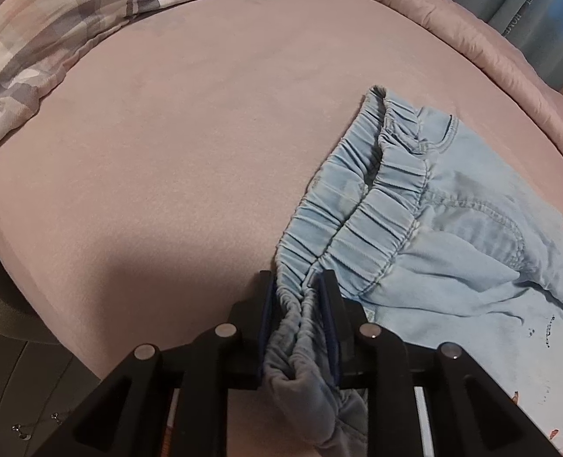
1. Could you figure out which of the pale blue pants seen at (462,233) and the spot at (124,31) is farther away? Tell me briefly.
The spot at (124,31), by depth.
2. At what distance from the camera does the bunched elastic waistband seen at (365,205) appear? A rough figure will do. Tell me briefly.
13 centimeters or so.
